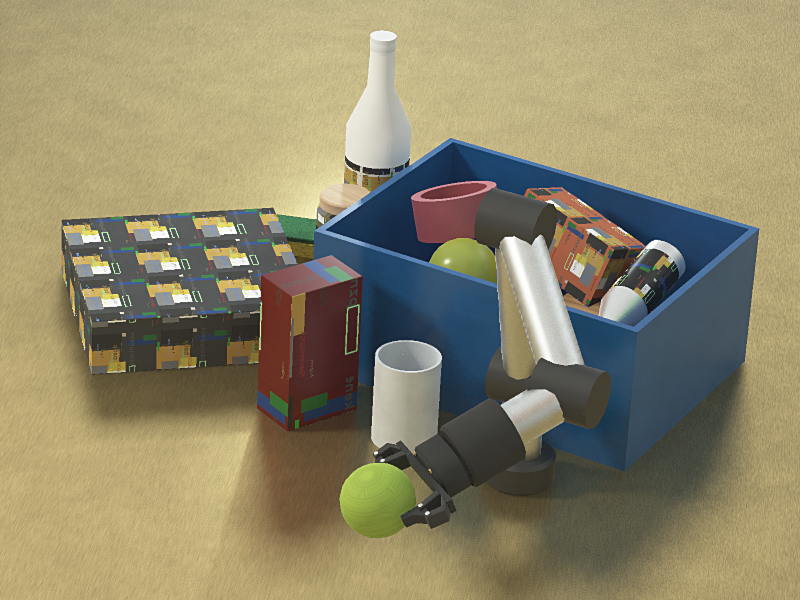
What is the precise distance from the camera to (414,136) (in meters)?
4.26

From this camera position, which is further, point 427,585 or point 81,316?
point 81,316

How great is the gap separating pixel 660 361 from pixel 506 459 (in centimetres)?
38.8

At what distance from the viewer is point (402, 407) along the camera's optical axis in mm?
3513

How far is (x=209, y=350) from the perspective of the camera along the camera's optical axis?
368.1 cm

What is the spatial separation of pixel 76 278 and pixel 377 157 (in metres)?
0.38

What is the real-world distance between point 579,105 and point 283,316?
0.96 metres

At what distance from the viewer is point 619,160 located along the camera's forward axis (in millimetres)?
4222

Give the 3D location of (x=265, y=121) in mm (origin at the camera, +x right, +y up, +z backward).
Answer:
(-175, 232, -4275)

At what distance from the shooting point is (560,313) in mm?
3253

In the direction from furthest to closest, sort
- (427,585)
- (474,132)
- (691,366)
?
(474,132) > (691,366) > (427,585)

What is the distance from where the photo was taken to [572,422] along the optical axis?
3224 mm

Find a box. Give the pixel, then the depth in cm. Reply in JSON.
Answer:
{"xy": [171, 286], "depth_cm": 371.2}

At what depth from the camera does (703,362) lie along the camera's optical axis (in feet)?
11.96

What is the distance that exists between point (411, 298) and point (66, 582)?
1.774 ft

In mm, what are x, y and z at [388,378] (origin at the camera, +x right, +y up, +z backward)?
(-12, -84, -3504)

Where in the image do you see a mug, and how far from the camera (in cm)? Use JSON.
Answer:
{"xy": [406, 393], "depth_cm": 350.4}

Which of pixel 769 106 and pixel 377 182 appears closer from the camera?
pixel 377 182

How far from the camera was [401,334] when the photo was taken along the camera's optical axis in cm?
361.7
